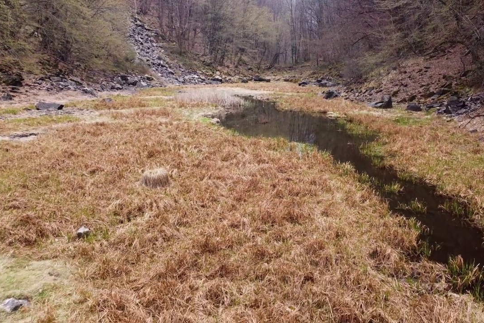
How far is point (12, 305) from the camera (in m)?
3.256
